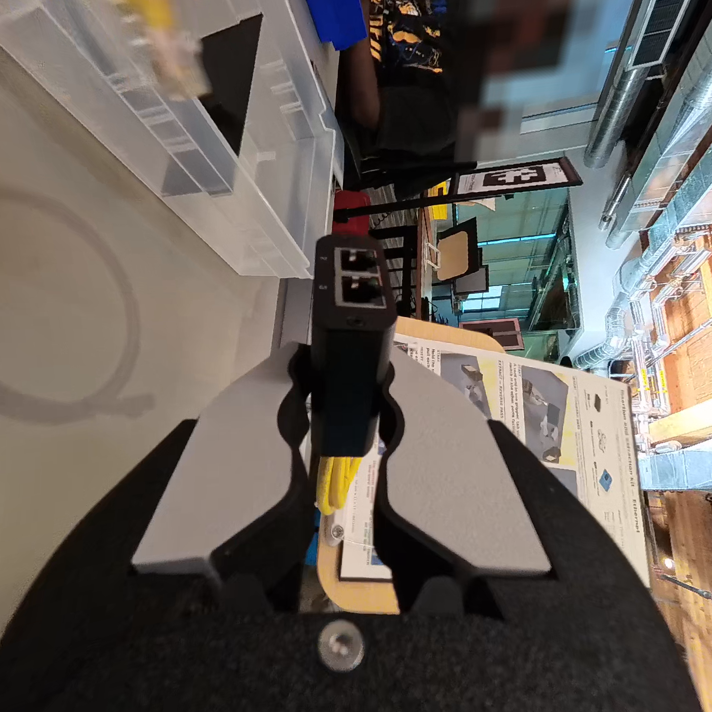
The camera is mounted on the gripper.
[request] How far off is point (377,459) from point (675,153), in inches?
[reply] 194.7 in.
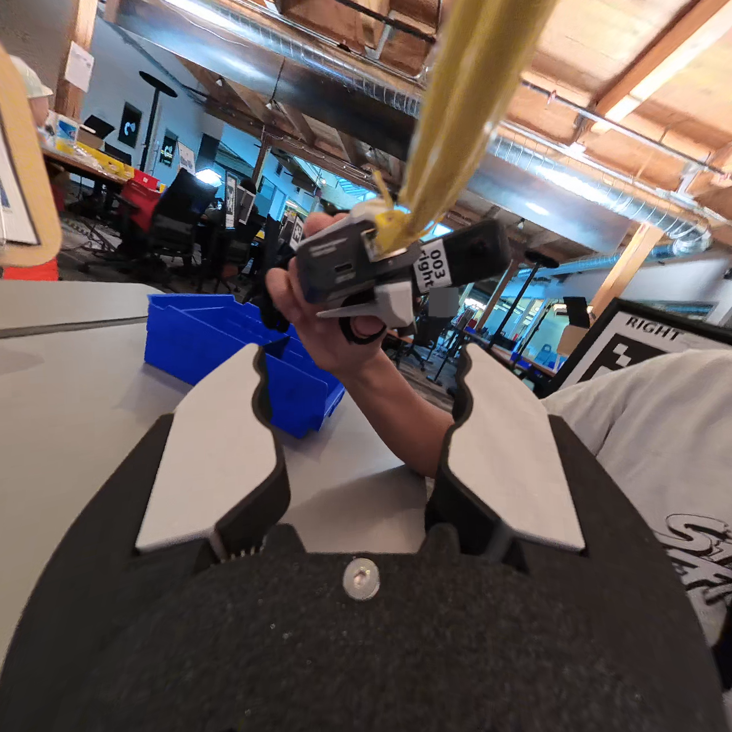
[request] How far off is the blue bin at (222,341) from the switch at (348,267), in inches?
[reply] 13.6 in.
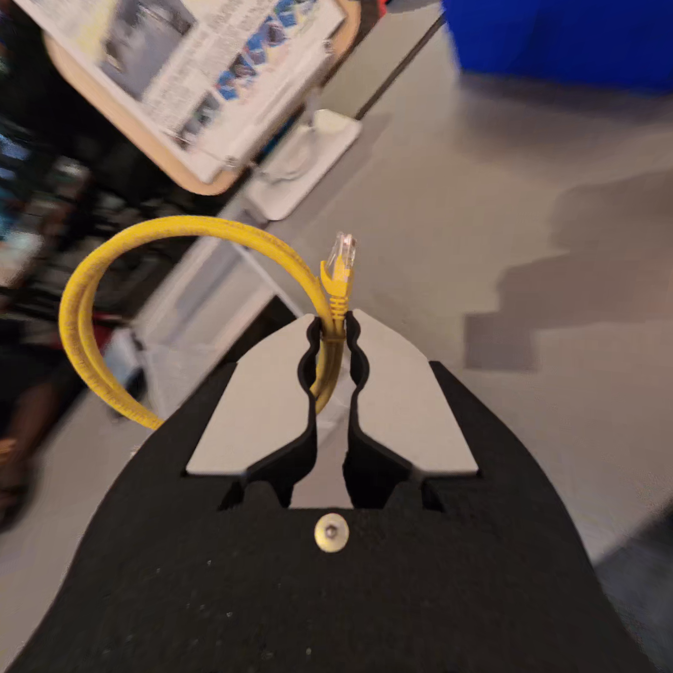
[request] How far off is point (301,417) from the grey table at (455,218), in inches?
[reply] 13.8 in.
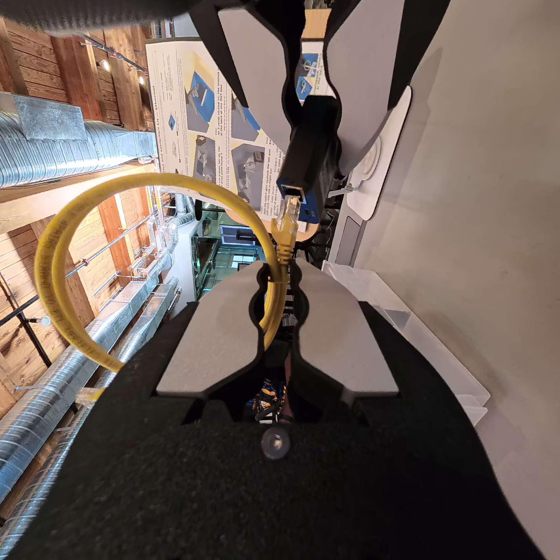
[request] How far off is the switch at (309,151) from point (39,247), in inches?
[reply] 5.3 in.
